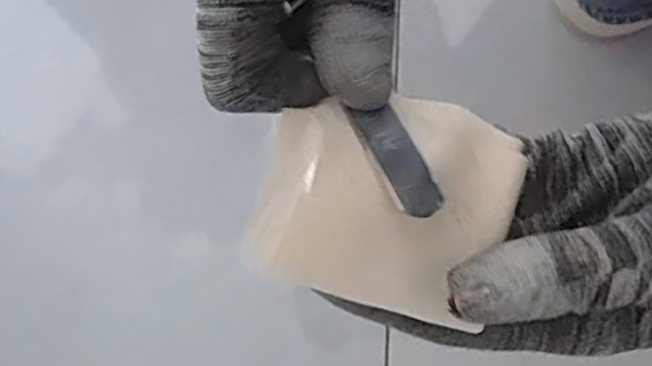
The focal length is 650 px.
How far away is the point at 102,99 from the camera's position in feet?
1.570

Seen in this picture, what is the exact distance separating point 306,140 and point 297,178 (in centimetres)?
1.3

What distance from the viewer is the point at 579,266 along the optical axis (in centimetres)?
16.1

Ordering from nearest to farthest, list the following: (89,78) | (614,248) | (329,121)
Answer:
(614,248) → (329,121) → (89,78)

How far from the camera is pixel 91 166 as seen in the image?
473 millimetres

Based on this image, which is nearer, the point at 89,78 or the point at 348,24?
the point at 348,24

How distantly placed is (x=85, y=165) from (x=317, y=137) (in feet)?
1.107

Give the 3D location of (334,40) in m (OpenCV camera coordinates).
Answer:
(0.002, -0.039, 0.180)

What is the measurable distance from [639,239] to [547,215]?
39mm

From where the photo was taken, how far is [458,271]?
0.559 ft

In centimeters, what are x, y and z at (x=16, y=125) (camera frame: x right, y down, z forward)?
(-22.3, -4.1, 47.0)

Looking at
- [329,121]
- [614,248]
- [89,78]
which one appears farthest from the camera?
[89,78]

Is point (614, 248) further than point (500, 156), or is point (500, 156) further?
point (500, 156)

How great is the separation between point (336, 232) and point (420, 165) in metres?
0.030

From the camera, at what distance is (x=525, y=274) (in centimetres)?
16.4

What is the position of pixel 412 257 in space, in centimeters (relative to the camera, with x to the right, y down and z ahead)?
(2.4, 2.0, 17.8)

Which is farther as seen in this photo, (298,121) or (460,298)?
(298,121)

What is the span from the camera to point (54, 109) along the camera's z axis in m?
0.474

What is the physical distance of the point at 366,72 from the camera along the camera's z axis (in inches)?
7.14

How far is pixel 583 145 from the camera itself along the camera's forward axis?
0.215m

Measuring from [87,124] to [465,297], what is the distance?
379 millimetres

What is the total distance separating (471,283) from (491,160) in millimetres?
39

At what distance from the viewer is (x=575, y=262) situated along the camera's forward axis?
0.162 metres
